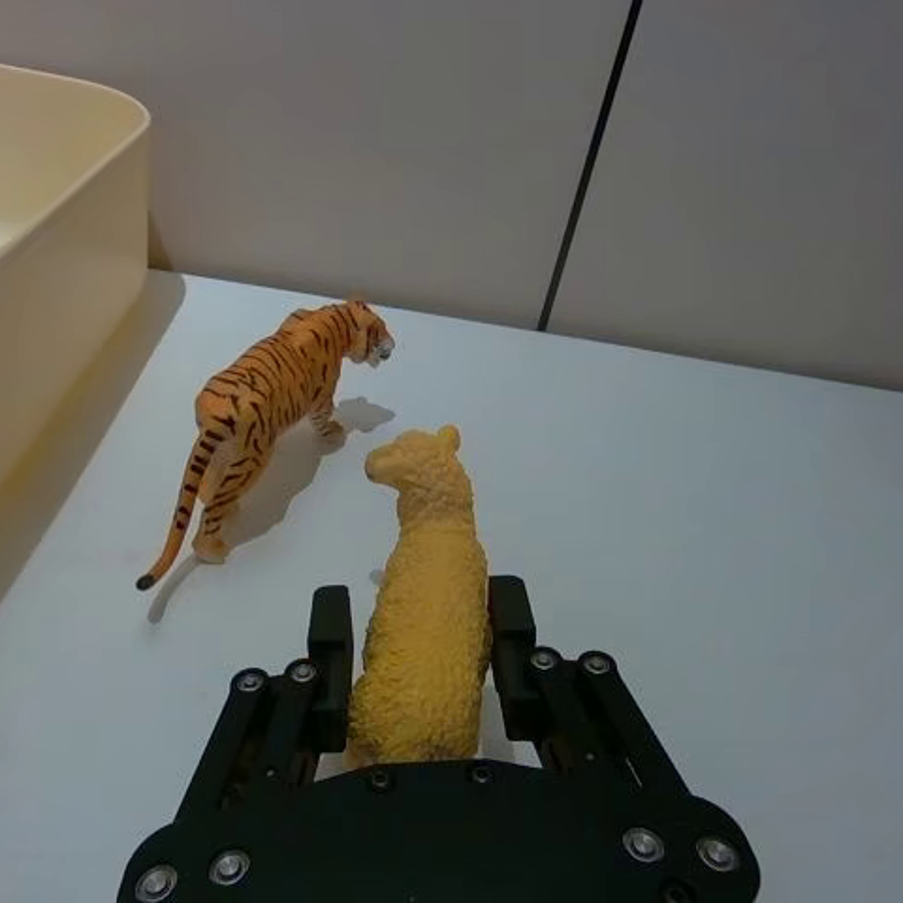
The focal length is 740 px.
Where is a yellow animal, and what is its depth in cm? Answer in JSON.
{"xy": [416, 695], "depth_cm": 15.1}
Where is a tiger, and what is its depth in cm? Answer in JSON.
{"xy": [283, 380], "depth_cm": 22.8}
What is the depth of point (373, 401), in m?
0.314
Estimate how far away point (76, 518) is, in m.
0.238
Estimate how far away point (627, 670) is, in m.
0.231
